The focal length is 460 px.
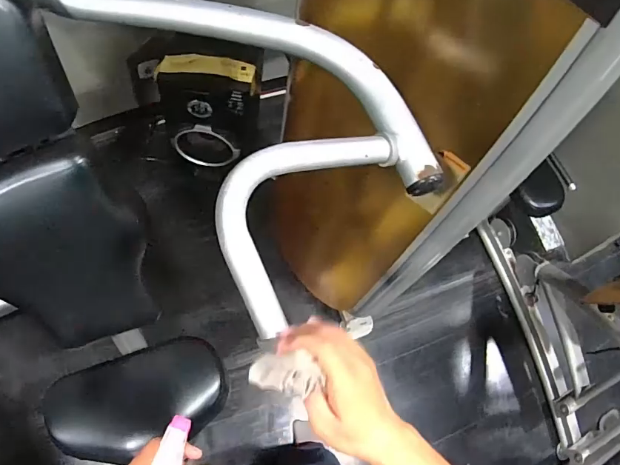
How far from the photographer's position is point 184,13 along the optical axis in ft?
1.716

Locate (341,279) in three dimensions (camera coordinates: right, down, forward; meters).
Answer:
(0.096, 0.140, 1.381)

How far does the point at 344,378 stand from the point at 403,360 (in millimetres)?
1179

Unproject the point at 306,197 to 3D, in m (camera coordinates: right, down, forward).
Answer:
(-0.008, -0.082, 1.081)

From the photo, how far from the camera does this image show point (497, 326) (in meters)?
1.606

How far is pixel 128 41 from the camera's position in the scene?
1.259 metres

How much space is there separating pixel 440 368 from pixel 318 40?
1.245 metres

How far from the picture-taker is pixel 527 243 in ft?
5.766

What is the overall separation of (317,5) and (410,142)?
1.282ft

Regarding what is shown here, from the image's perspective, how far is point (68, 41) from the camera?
1.139 m

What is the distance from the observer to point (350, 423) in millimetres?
356

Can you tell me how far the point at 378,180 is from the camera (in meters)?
0.985

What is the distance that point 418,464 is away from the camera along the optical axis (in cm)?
36.0

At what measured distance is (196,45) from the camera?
126.3 cm

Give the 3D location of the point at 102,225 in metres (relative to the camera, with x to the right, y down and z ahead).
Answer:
(-0.335, -0.017, 0.686)
